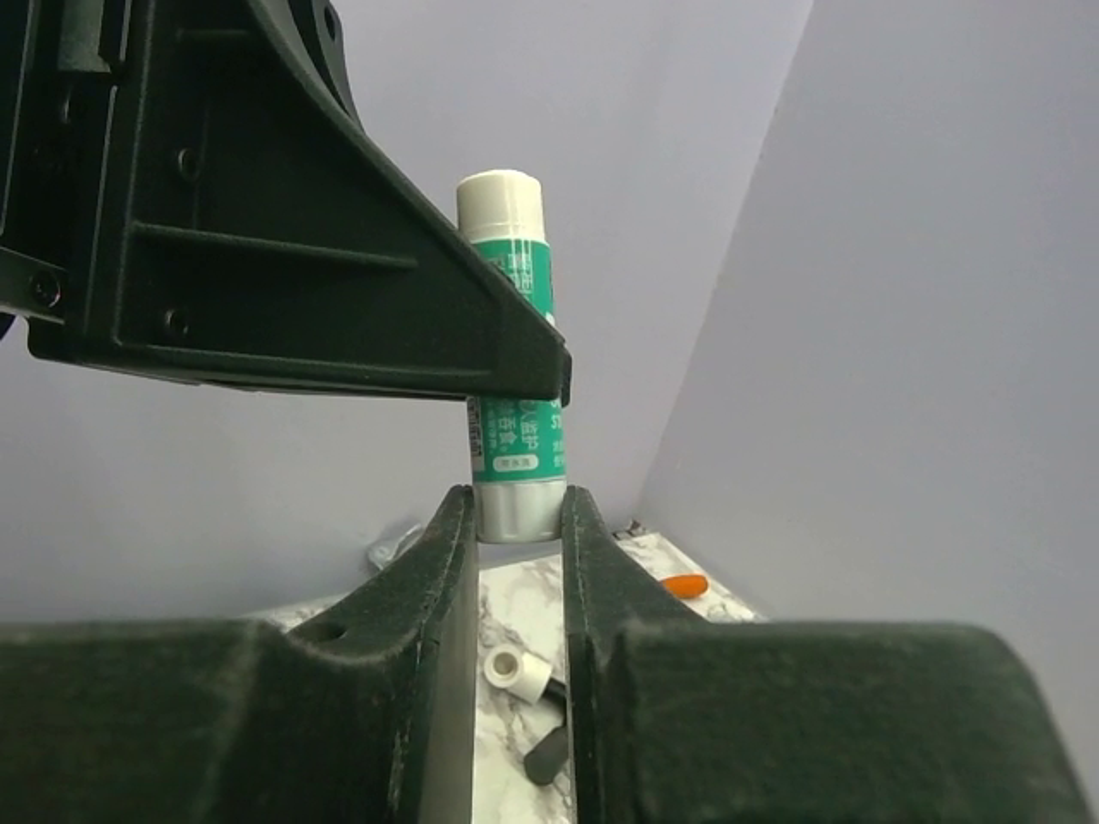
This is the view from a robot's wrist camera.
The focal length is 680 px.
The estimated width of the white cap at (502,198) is 18 mm.
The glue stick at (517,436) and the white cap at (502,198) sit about 48 mm from each other.
